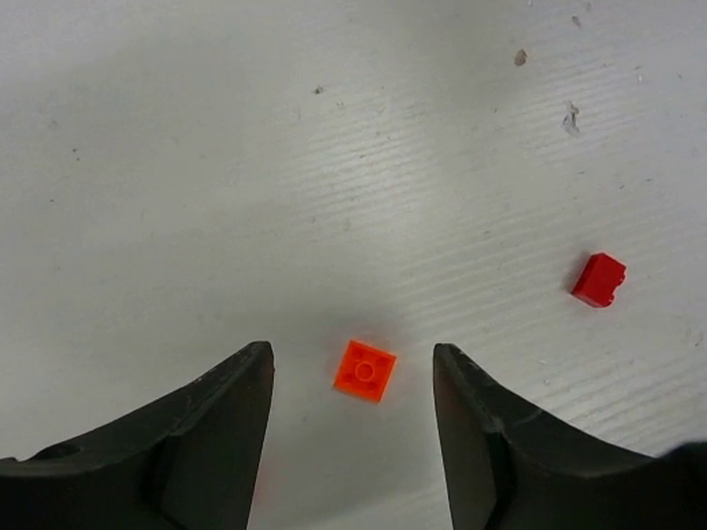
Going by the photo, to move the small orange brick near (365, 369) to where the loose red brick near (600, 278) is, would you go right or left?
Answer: right
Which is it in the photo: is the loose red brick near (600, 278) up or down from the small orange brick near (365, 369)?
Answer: up
